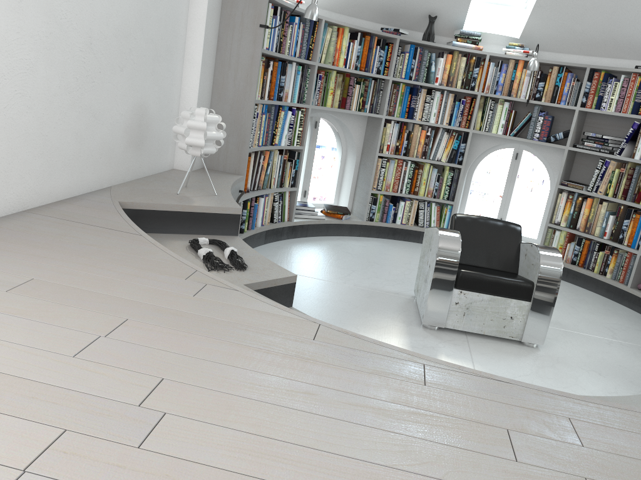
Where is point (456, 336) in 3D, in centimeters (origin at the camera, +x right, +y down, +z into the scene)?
(91, 76, 370)

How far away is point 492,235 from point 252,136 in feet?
6.54

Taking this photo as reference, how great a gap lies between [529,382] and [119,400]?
8.61 feet

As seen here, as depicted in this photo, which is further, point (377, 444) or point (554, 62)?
point (554, 62)

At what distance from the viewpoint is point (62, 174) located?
2779mm

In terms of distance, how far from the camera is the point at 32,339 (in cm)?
146

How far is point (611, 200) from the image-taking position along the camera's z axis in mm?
5098

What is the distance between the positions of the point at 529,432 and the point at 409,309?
2635 mm

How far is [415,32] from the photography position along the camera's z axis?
5776 mm

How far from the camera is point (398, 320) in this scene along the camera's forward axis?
381 cm

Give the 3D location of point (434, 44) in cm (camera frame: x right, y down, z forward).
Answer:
(113, -177, 550)

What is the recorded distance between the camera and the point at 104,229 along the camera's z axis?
2453 millimetres

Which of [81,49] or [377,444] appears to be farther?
[81,49]

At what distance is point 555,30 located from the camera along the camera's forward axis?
5.36 metres

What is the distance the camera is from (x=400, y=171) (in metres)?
5.81

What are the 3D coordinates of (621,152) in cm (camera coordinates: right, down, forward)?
(274, -65, 505)

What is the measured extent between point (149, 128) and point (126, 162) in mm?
336

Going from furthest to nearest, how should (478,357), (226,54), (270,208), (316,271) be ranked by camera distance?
(270,208), (316,271), (226,54), (478,357)

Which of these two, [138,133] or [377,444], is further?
[138,133]

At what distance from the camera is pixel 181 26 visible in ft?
12.5

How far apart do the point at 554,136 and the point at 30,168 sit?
4.70 metres

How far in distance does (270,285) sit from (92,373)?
138 cm

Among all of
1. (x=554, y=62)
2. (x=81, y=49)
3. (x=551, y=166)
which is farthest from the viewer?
(x=551, y=166)
